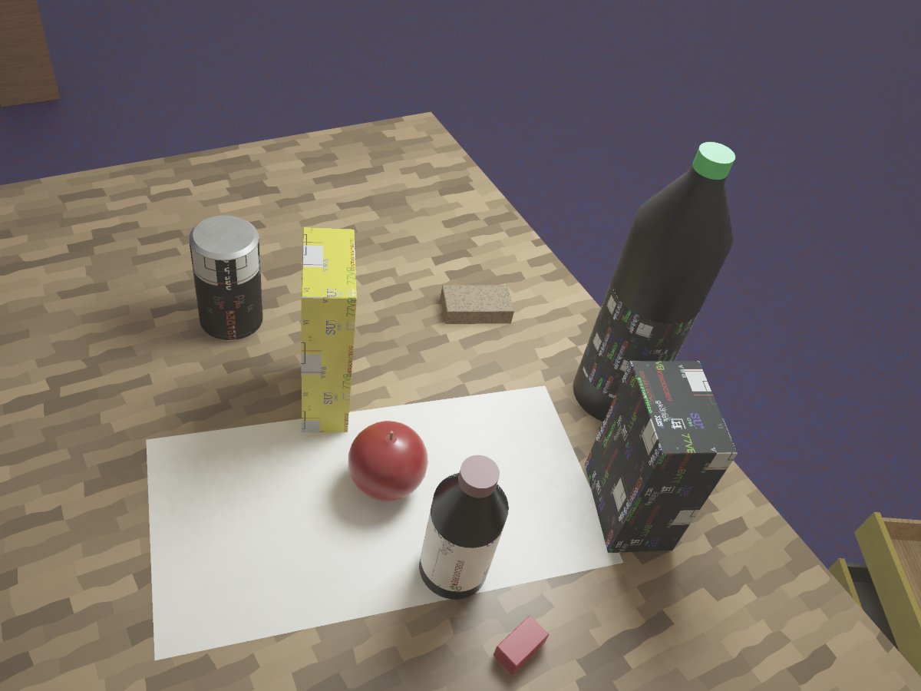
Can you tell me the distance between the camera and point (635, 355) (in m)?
0.783

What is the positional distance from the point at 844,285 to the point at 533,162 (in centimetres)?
105.7

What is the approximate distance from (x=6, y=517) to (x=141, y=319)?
0.819 feet

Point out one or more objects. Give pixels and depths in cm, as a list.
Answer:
- bottle (659,278): 71.4 cm
- can (227,276): 79.2 cm

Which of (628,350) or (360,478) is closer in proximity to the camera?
(360,478)

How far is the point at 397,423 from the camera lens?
74.4 cm

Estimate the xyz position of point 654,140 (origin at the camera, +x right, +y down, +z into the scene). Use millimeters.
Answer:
(699, -738, 2932)

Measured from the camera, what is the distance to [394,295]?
94.6 cm

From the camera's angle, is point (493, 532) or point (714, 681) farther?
point (714, 681)

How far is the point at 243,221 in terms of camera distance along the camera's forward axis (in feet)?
2.661

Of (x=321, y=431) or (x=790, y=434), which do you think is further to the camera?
(x=790, y=434)

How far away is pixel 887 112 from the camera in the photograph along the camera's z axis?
10.962 ft

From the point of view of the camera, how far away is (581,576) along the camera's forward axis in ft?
2.406

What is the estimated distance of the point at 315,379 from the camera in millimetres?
739

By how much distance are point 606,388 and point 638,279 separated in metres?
0.143

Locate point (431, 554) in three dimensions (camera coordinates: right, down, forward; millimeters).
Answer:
(-24, 172, 669)

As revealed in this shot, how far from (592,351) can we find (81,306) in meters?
0.542

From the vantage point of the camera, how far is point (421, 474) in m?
0.732
